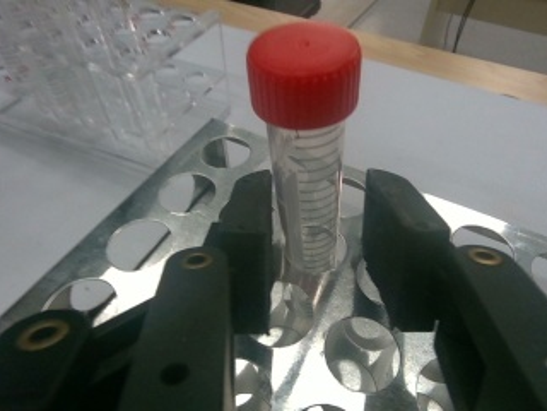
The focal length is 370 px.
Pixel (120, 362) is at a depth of 6 cm.
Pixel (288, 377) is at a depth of 9 cm.
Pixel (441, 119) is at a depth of 28 cm.
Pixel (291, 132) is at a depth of 7 cm.
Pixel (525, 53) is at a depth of 170 cm.
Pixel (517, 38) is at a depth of 166 cm.
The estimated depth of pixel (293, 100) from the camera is 6 cm.
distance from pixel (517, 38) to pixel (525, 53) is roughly 10 cm
